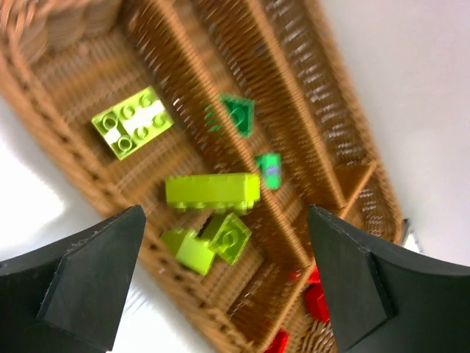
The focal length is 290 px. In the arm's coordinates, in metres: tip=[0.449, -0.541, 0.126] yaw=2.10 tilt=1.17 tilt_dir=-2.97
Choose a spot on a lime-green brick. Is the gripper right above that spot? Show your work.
Lime-green brick: at (189, 250)
Spot straight below the gripper: (149, 217)
Error right in the image ≈ 0.018 m
Error up in the image ≈ -0.024 m
Image right, in the arm's axes = (cos(yaw), sin(yaw)) = (cos(2.10), sin(2.10)) = (-0.505, 0.863)
Image up, in the arm's axes = (-sin(yaw), cos(yaw)) = (-0.863, -0.505)
Move = error right × image right + error up × image up = 0.018 × (-0.505, 0.863) + (-0.024) × (-0.863, -0.505) = (0.012, 0.028) m
New position = tip + move = (0.449, -0.541) + (0.012, 0.028) = (0.461, -0.513) m
Distance to move = √(0.012² + 0.028²) = 0.030 m
Lined up (within 0.02 m)? 0.030 ≥ 0.02, so no
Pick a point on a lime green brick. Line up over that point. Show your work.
Lime green brick: at (137, 119)
Spot straight below the gripper: (149, 217)
Error right in the image ≈ -0.022 m
Error up in the image ≈ 0.066 m
Image right, in the arm's axes = (cos(yaw), sin(yaw)) = (cos(2.10), sin(2.10)) = (-0.505, 0.863)
Image up, in the arm's axes = (-sin(yaw), cos(yaw)) = (-0.863, -0.505)
Move = error right × image right + error up × image up = -0.022 × (-0.505, 0.863) + 0.066 × (-0.863, -0.505) = (-0.046, -0.052) m
New position = tip + move = (0.449, -0.541) + (-0.046, -0.052) = (0.403, -0.593) m
Distance to move = √((-0.046)² + (-0.052)²) = 0.069 m
Lined up before moving (within 0.02 m)? 0.069 ≥ 0.02, so no
